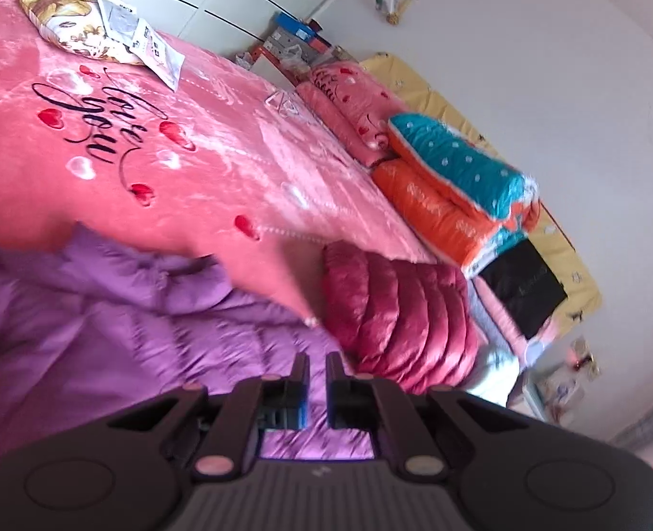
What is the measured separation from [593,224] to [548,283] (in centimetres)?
46.7

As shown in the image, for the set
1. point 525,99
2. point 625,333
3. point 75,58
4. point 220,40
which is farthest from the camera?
point 220,40

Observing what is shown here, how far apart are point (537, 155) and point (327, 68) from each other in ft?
3.77

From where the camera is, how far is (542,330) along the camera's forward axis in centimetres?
122.7

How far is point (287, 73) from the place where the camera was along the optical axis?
6.365ft

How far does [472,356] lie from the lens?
55.9cm

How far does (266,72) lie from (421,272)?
6.136 feet

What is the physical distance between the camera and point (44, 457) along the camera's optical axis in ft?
0.16

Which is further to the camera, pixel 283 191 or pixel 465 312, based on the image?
pixel 283 191

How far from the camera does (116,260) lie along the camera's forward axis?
0.996 ft

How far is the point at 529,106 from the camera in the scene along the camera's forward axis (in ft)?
4.94

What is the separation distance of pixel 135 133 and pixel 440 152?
106.0 centimetres

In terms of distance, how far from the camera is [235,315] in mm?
377

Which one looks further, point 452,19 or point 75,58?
point 452,19

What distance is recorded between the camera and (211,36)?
6.444 ft

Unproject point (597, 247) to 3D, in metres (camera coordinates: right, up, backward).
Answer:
(1.312, 0.102, -1.359)

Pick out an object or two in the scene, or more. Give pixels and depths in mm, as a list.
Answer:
- pink blanket (208, 144): 661 mm
- red puffer jacket (398, 310): 529 mm

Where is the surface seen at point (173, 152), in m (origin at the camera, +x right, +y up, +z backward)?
(-0.263, 0.196, -0.554)
